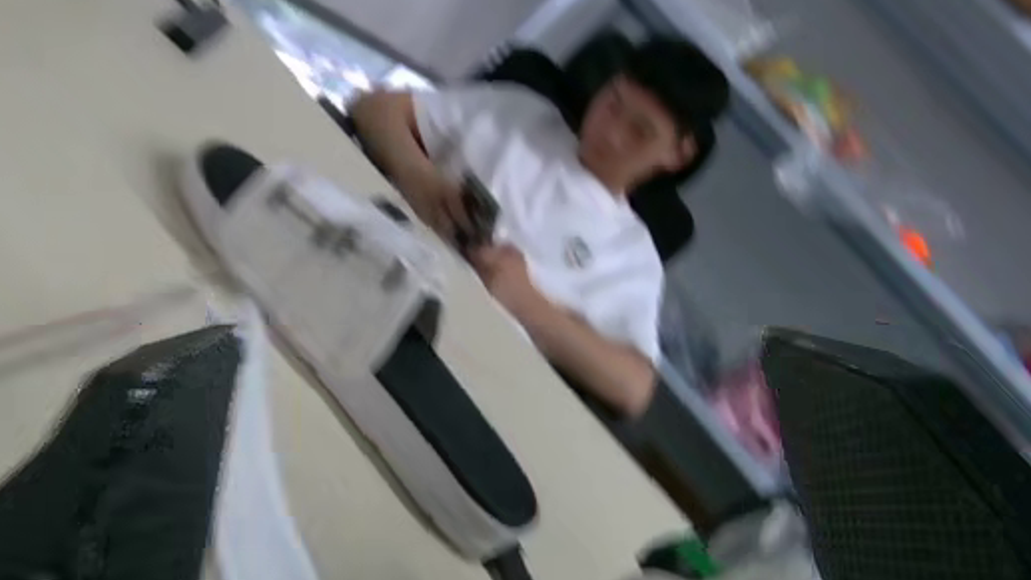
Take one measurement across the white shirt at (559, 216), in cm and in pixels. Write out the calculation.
Real size ≈ 51.4 cm
Edges: (457, 89), (657, 337)
Apparent size = √((657 - 457)² + (337 - 89)²) = 319 px
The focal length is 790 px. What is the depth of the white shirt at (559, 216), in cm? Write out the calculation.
Depth = focal length · real size / apparent size = 790 · 51.4 / 319 = 127.3 cm
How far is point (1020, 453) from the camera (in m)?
0.067
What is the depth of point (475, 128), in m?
1.239
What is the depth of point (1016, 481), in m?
0.064
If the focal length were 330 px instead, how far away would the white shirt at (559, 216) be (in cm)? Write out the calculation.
Depth = focal length · real size / apparent size = 330 · 51.4 / 319 = 53.2 cm
